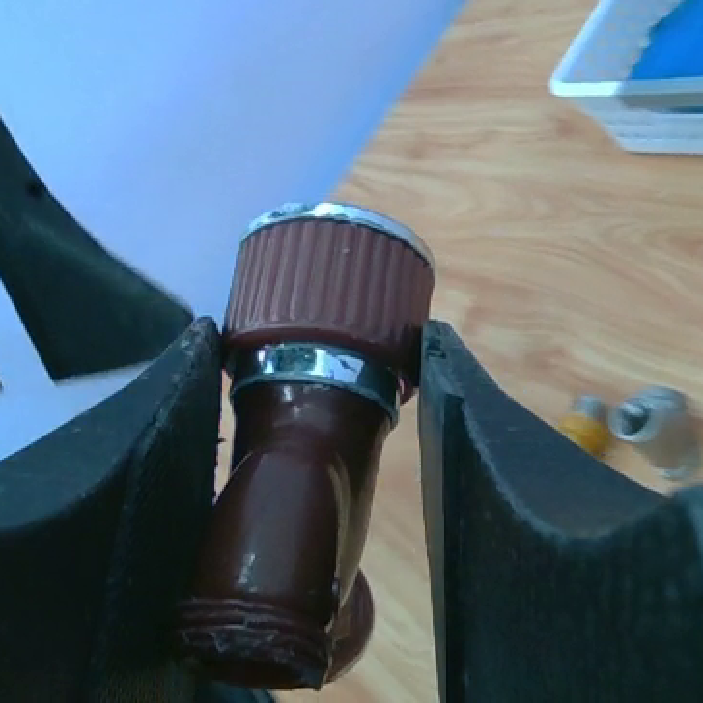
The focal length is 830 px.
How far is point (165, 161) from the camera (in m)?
0.852
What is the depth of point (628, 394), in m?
0.477
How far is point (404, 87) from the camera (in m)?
0.981
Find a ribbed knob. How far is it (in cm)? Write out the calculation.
Position in the image: (331, 277)
Edge pixels: (235, 265), (427, 312)
Size in the image = √((427 - 235)² + (312 - 265)²) = 198 px
Real size ≈ 3.4 cm
Depth = focal length · real size / size in the image = 830 · 3.4 / 198 = 14.3 cm
